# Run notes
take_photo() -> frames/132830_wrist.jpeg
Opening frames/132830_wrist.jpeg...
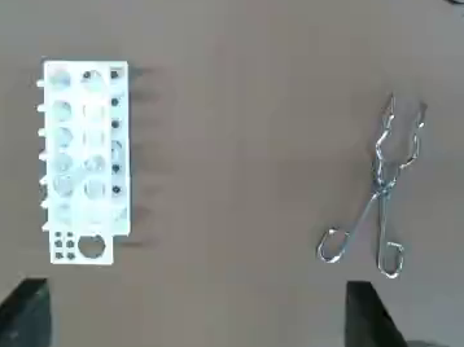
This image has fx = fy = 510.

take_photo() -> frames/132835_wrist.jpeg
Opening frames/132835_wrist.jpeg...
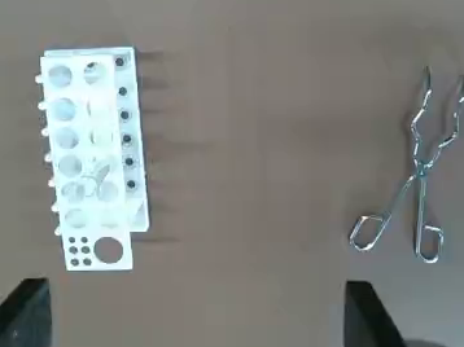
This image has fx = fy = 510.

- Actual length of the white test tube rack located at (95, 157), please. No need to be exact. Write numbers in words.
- Two hundred twenty-seven millimetres.
